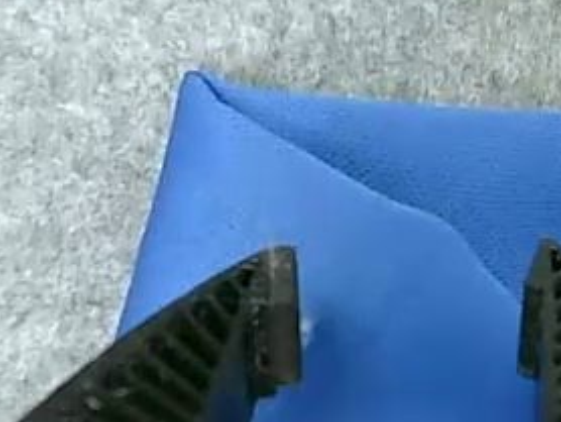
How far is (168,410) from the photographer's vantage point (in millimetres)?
100

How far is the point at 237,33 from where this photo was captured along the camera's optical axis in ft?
0.58

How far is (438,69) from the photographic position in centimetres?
18.4

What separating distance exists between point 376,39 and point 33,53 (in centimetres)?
6.6

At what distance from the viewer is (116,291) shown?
0.17 metres

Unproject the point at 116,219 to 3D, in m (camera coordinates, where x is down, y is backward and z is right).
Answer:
(0.001, -0.176, -0.031)

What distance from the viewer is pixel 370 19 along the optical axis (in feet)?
0.60

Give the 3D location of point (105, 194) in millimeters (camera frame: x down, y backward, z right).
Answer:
(-3, -175, -33)

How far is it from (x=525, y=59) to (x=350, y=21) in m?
0.04

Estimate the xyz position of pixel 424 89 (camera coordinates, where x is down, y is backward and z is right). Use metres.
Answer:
(-0.024, -0.184, 0.029)

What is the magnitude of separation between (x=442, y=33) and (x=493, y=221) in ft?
0.13

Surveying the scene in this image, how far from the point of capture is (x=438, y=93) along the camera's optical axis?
18.4cm

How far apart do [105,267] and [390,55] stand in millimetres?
69

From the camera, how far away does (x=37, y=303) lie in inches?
6.81

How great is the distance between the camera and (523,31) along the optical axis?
0.19 metres

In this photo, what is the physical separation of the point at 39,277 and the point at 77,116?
0.03 metres

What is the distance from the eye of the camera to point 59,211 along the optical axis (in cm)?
17.4
